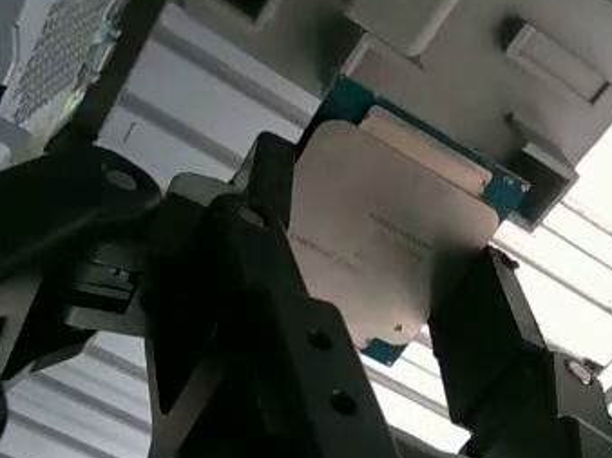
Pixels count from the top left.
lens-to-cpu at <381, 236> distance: 5.7 inches.
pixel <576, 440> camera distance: 3.6 inches.
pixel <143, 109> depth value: 15.0 inches.
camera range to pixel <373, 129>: 5.3 inches.
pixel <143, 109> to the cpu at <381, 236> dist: 10.5 inches.
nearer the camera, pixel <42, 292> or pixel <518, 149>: Pixel <42, 292>.
